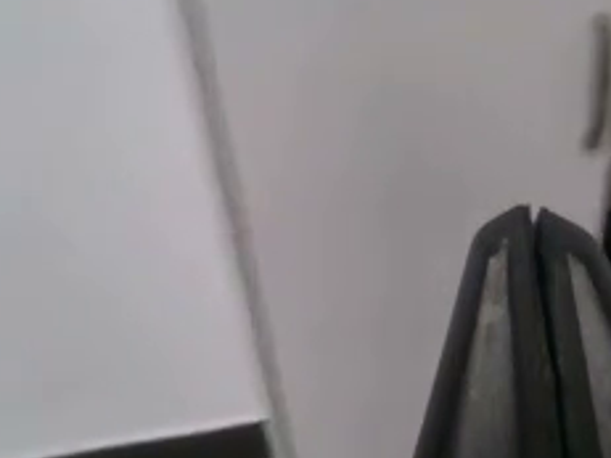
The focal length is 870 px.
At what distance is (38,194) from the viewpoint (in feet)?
2.543

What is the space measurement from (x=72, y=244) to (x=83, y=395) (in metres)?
0.201

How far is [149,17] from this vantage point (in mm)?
681

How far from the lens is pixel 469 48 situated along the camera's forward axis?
43.5 centimetres

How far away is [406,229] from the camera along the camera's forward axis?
0.501m

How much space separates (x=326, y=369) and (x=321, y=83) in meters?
0.207

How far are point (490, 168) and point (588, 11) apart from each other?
0.331 feet

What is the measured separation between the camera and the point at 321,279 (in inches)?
20.27

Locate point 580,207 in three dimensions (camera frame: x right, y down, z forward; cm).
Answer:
(16.6, -1.4, 50.8)

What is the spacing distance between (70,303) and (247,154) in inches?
17.75

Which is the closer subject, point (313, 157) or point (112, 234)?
point (313, 157)

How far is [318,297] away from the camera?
1.723 feet

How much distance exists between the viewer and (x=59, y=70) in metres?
0.707

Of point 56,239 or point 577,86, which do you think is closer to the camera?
point 577,86

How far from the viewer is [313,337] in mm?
544

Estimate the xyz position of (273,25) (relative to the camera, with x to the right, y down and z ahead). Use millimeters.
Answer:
(-13, -94, 414)

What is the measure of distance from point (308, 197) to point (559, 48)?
0.154m

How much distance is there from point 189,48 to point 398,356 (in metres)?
0.254

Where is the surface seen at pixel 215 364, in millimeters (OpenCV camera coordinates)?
(-89, 140, 920)

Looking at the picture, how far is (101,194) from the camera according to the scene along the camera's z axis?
780mm
